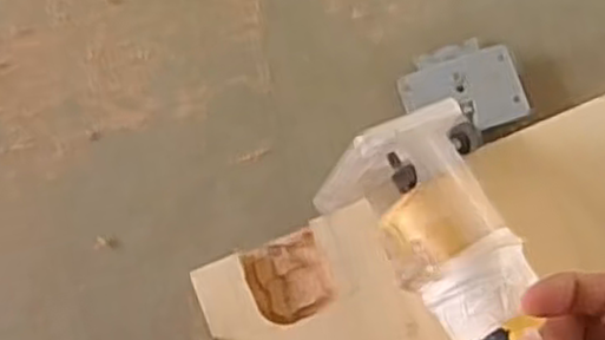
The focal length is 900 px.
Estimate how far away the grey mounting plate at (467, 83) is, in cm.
63.7
